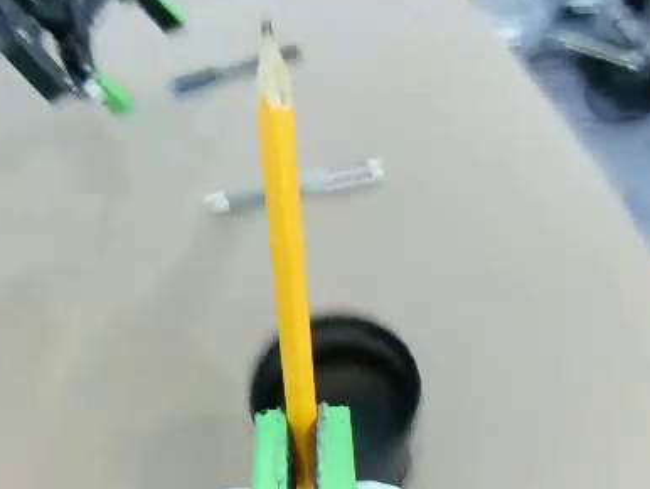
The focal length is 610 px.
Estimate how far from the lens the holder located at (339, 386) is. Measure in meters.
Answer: In this image, the depth of the holder located at (339, 386) is roughly 0.325 m.
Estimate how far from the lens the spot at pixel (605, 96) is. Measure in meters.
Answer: In this image, the depth of the spot at pixel (605, 96) is roughly 1.806 m.
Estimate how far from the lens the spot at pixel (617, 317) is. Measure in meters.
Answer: In this image, the depth of the spot at pixel (617, 317) is roughly 0.400 m.
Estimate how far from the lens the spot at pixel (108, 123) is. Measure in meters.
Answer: In this image, the depth of the spot at pixel (108, 123) is roughly 0.567 m.
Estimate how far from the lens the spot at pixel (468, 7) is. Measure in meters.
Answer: In this image, the depth of the spot at pixel (468, 7) is roughly 0.642 m.
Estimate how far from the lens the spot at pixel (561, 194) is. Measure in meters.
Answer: In this image, the depth of the spot at pixel (561, 194) is roughly 0.471 m.
